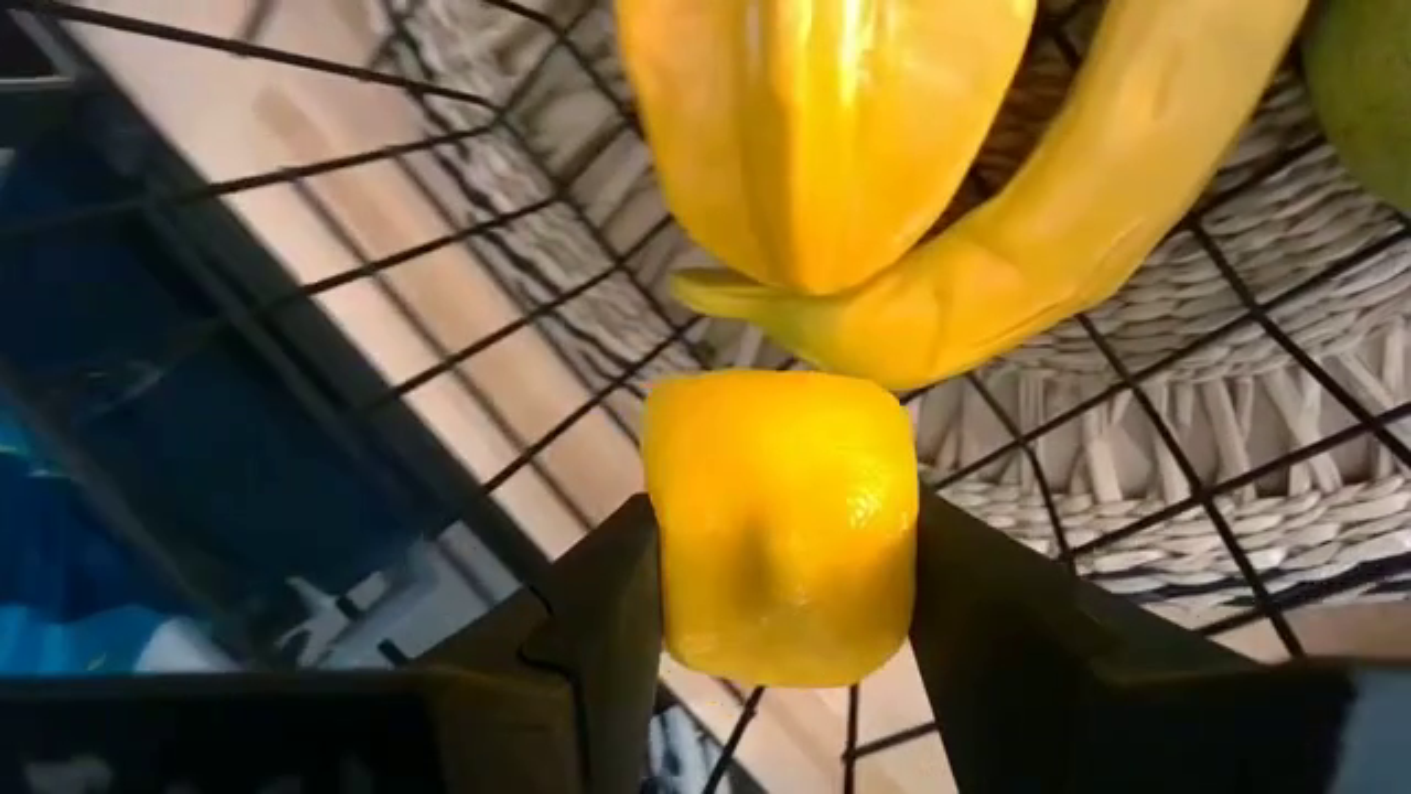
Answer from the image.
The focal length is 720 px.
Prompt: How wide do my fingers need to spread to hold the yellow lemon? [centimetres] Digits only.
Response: 3.3

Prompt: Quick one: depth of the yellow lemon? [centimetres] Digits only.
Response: 8.9

